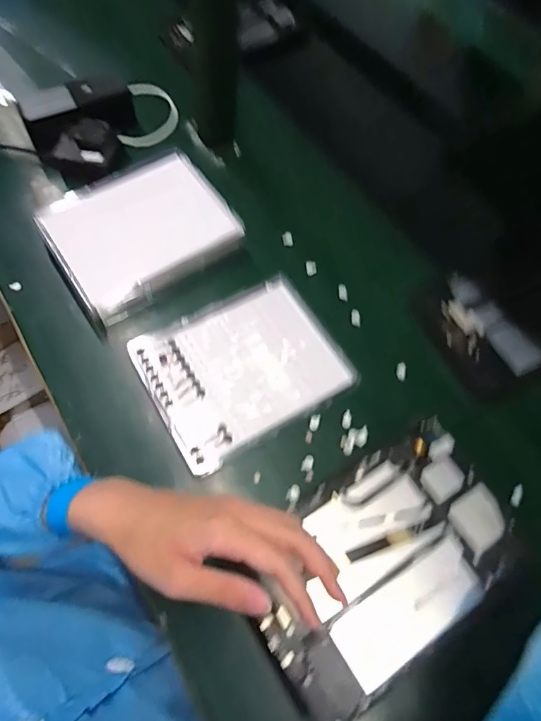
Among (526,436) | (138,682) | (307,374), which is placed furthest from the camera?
(526,436)

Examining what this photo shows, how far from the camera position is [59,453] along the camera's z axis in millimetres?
362

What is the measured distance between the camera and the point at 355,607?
37.9 cm

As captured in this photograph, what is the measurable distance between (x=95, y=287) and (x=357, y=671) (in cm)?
46.3

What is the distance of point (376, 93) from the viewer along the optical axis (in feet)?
2.768

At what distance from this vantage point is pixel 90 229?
546 millimetres

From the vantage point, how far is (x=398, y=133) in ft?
2.662

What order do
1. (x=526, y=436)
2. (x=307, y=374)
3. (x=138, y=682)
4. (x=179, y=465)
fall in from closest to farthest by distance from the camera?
(x=138, y=682), (x=179, y=465), (x=307, y=374), (x=526, y=436)

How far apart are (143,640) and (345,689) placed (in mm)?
173

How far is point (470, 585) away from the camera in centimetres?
39.8

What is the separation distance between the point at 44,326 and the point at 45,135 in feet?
0.985

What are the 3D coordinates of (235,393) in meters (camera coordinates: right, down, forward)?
(-0.041, 0.038, 0.496)

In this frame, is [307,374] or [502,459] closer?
[307,374]

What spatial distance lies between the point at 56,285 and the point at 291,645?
46.6 cm

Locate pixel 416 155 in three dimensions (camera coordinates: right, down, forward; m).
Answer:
(0.243, -0.345, 0.796)

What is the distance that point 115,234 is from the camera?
54.5cm

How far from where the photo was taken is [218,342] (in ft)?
1.721

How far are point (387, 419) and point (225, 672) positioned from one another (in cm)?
30.6

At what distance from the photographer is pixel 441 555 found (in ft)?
1.331

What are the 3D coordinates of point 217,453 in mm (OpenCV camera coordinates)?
(-57, 98, 465)

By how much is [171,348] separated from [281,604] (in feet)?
0.953

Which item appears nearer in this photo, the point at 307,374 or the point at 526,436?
the point at 307,374

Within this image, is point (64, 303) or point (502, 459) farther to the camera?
point (502, 459)
